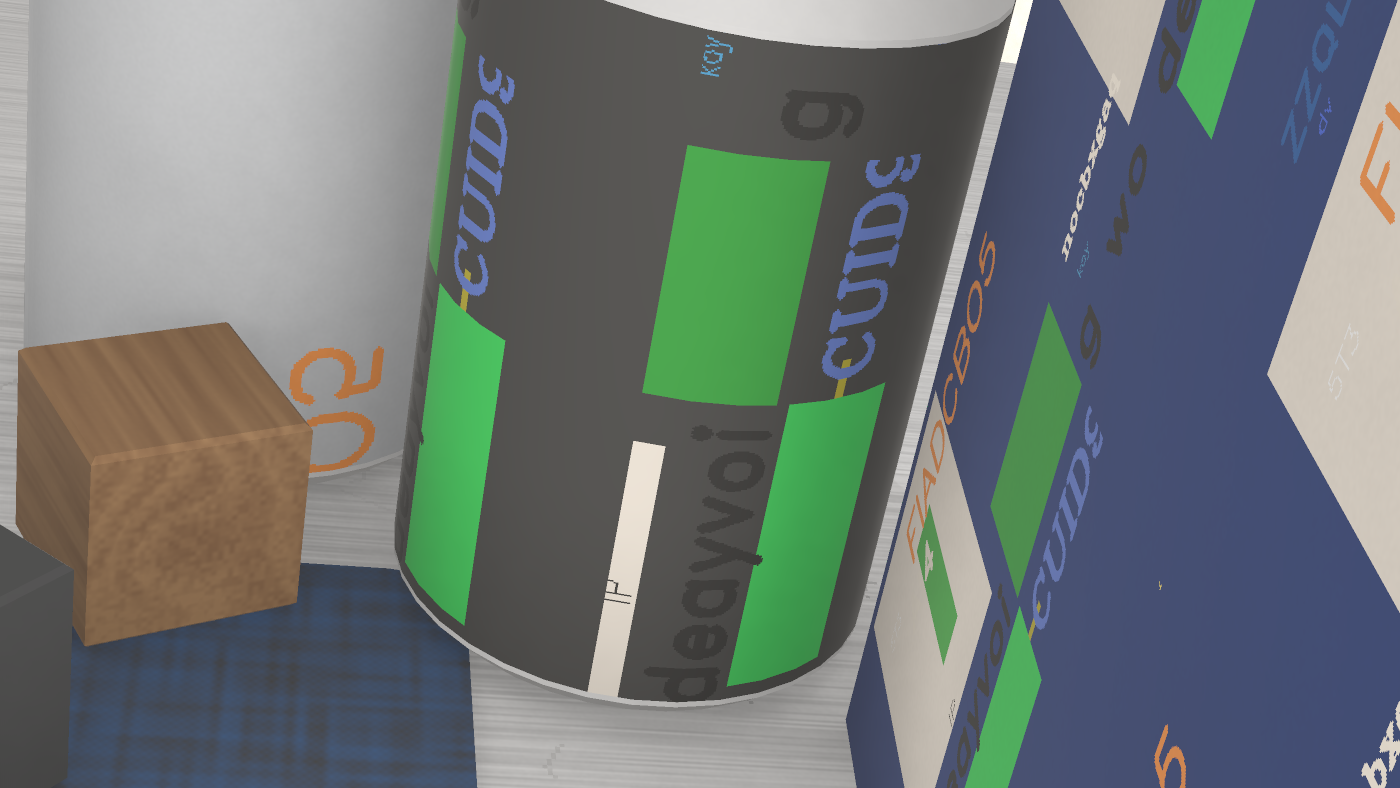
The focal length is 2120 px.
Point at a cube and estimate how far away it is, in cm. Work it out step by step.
Pixel: (161, 478)
Opposite edges: (146, 332), (183, 626)
Span in the image = √((183 − 146)² + (626 − 332)²) = 296 px
True span ≈ 4.4 cm
Depth = focal length × true span / span in the image = 2120 × 4.4 / 296 = 31.5 cm
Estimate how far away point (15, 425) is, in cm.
34.6
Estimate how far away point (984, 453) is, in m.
0.256
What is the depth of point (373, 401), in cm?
34.0
